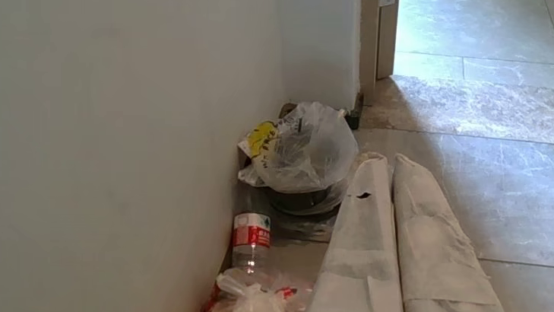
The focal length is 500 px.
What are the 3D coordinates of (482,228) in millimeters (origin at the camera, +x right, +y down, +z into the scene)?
(408, 144, 925)

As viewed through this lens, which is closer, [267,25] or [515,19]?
[267,25]

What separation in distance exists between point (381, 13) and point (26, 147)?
3.149ft

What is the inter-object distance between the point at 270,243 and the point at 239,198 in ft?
0.322

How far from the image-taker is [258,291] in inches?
27.73

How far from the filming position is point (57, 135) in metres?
0.435

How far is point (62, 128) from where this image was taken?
17.36 inches

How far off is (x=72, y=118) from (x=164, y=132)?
0.171m

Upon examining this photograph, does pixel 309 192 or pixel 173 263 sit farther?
pixel 309 192

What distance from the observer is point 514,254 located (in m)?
0.870

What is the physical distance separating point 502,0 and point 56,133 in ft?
5.523

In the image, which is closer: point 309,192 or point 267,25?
point 309,192

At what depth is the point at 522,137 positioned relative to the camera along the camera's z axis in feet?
3.684

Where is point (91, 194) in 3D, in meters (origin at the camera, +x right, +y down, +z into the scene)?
(-0.171, 0.038, 0.486)

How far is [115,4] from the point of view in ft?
1.646

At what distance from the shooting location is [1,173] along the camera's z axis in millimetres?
381

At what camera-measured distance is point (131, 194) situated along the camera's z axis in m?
0.555

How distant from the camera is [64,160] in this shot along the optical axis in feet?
1.468

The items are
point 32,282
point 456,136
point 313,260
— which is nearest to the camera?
point 32,282

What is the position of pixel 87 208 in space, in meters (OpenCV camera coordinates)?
(-0.173, 0.050, 0.482)

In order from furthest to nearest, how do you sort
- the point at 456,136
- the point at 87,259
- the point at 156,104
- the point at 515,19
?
the point at 515,19 > the point at 456,136 > the point at 156,104 > the point at 87,259

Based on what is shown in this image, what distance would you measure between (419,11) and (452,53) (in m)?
0.289

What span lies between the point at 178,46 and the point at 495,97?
923mm
